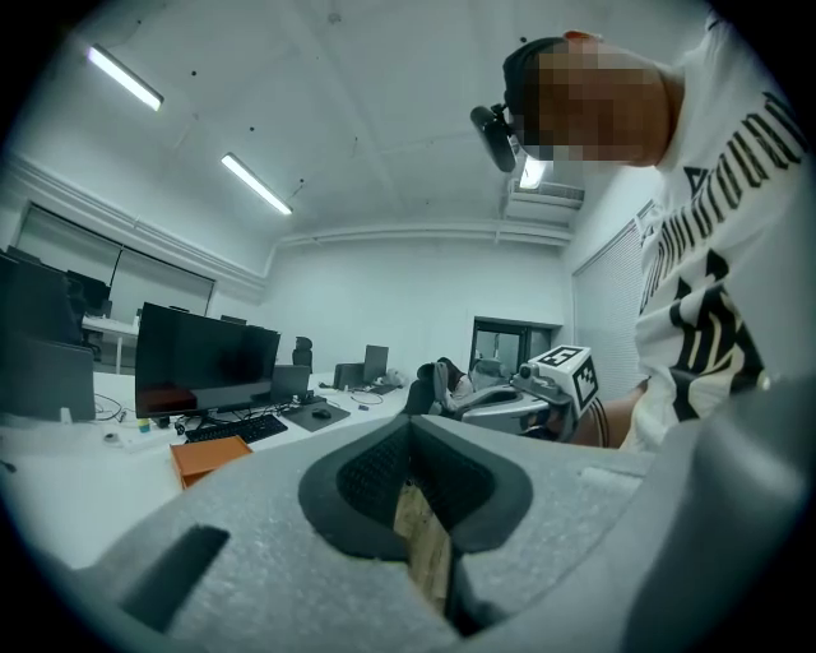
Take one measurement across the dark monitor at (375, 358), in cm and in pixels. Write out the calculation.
Physical size: about 39.6 cm
Edges: (373, 380), (377, 346)
Size in pixels = sqrt((377 - 373)^2 + (380 - 346)^2) = 34 px
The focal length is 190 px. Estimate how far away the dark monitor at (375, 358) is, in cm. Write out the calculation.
Depth = focal length * physical size / size in pixels = 190 * 39.6 / 34 = 221.3 cm
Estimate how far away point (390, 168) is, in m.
2.21
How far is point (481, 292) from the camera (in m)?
2.54
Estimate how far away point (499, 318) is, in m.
2.43
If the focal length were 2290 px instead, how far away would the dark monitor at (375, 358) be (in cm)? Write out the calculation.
Depth = focal length * physical size / size in pixels = 2290 * 39.6 / 34 = 2667.2 cm
